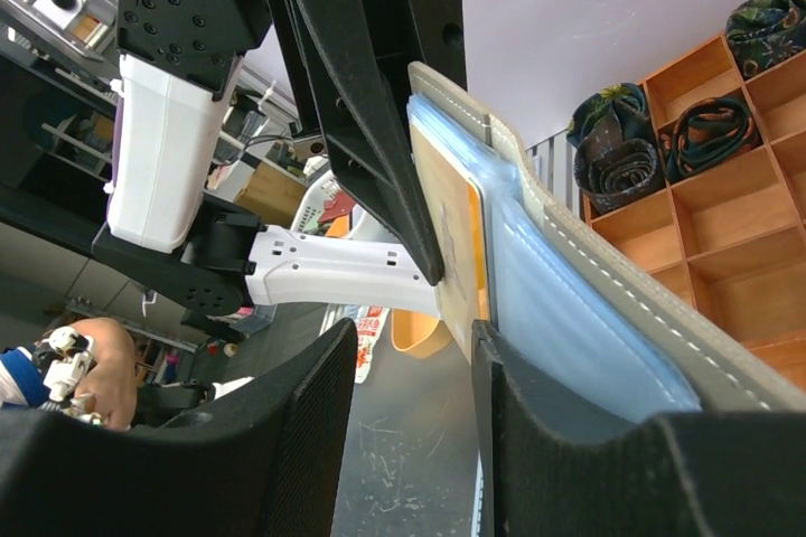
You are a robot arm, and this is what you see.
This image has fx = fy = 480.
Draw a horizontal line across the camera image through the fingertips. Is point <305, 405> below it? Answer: yes
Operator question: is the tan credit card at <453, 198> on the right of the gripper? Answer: yes
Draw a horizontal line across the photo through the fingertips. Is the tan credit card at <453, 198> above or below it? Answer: above
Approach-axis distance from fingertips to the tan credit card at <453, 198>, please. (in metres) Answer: 0.016 m
